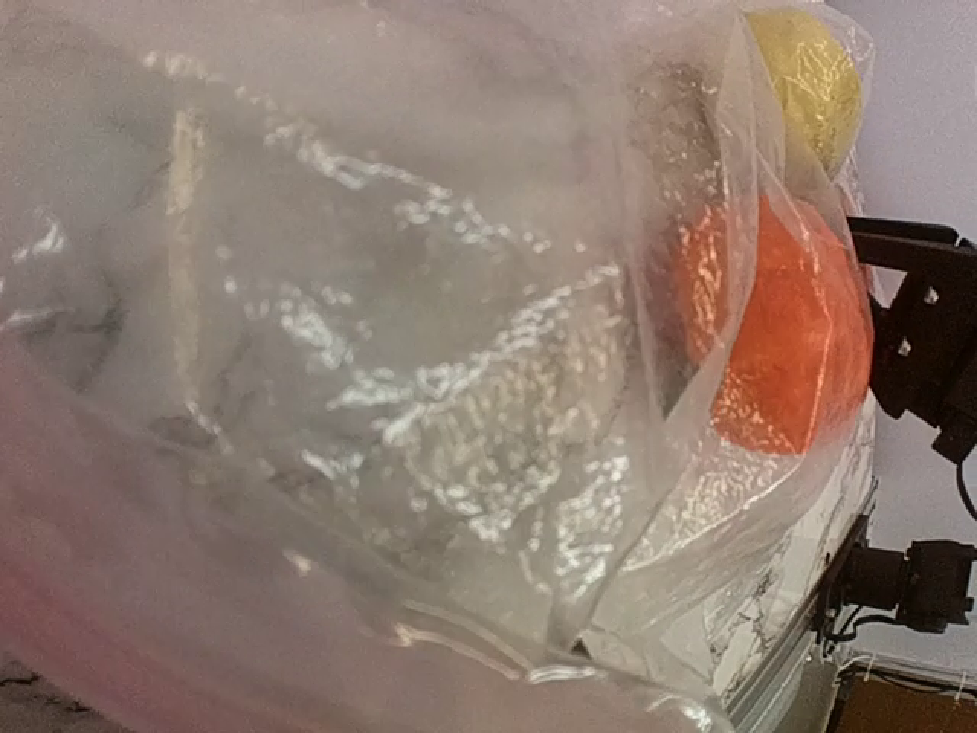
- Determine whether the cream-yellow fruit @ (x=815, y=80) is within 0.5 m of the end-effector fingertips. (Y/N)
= Y
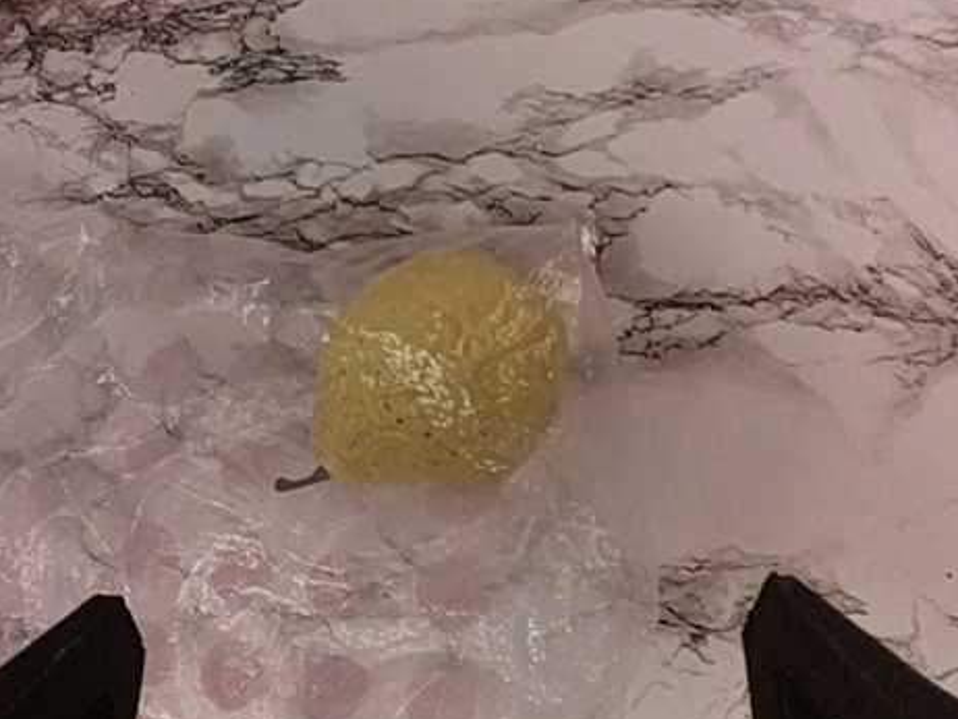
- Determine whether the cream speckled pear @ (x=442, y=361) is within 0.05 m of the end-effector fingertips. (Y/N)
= N
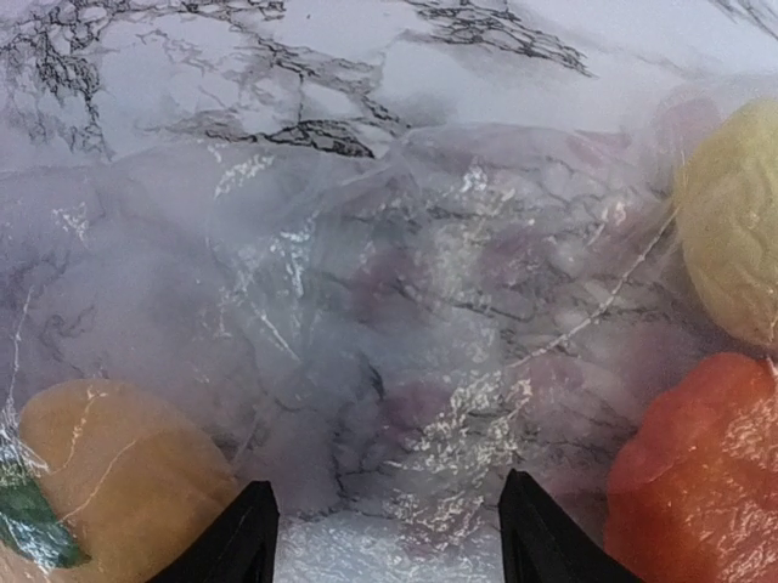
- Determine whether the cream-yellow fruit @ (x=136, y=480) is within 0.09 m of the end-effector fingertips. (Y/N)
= Y
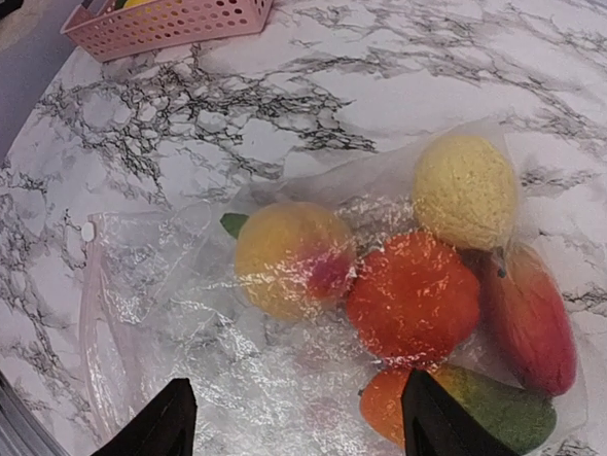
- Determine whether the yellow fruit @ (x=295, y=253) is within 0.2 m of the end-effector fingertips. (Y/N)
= Y
